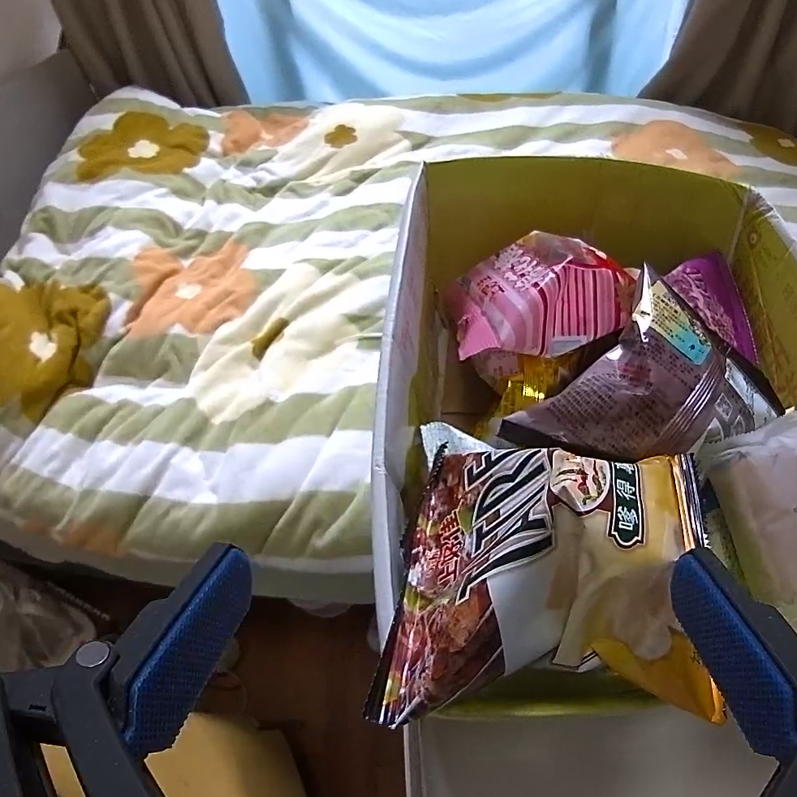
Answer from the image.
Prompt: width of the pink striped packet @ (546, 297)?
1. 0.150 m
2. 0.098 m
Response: 2

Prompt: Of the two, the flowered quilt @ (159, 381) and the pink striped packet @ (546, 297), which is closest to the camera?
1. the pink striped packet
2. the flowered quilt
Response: 1

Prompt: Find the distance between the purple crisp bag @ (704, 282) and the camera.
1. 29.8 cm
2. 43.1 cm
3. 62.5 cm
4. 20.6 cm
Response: 1

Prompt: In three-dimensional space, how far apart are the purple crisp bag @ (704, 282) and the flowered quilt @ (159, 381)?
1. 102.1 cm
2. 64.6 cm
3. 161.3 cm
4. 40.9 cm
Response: 2

